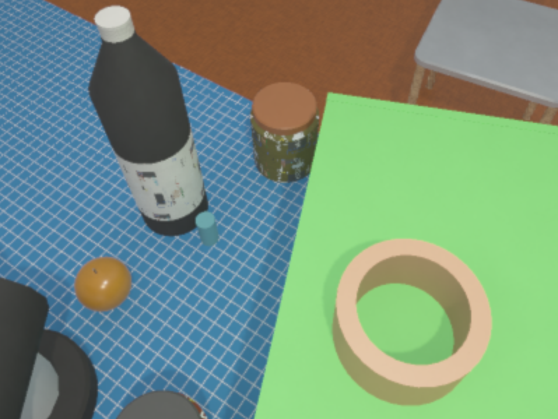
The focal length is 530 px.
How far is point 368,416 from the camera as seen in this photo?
0.364m

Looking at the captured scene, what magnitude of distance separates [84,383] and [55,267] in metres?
0.172

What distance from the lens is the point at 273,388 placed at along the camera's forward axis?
375 mm

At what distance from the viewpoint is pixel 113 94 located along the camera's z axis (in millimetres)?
488

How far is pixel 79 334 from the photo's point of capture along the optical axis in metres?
0.628

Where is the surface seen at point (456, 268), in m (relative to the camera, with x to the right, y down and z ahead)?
(0.124, 0.041, 0.366)

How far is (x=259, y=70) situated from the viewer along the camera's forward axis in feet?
6.903

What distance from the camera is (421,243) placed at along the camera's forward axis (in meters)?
0.377

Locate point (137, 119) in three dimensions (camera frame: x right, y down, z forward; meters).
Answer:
(-0.134, -0.087, 0.503)

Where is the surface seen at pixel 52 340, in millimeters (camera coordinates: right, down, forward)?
(-242, 138, 589)

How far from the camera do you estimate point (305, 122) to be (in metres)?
0.641

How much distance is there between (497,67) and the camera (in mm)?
1439

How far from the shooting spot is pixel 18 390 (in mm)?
454
